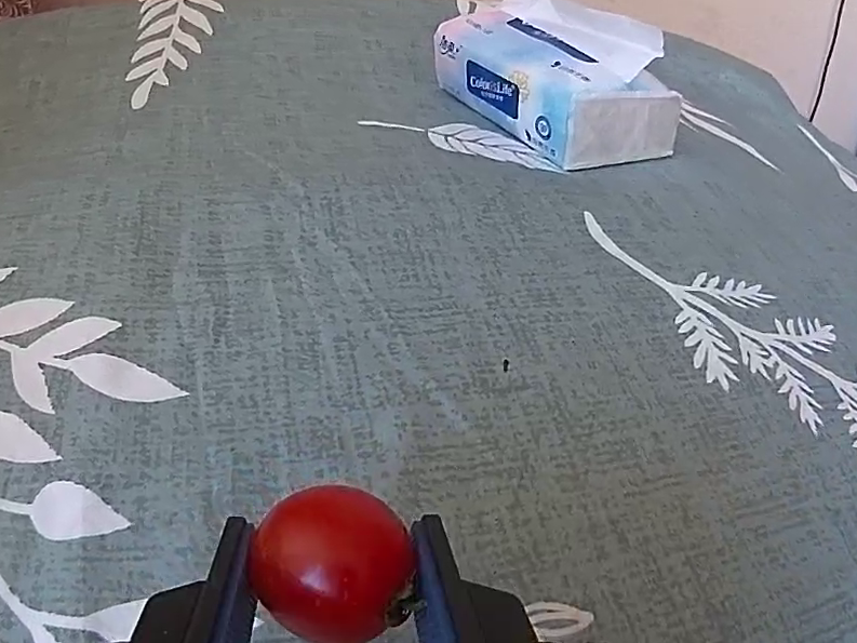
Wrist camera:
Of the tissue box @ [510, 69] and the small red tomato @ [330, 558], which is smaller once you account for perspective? small red tomato
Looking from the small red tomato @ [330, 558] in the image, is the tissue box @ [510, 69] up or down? up
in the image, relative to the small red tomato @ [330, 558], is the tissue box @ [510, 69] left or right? right
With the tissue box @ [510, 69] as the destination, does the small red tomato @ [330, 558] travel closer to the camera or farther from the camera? farther
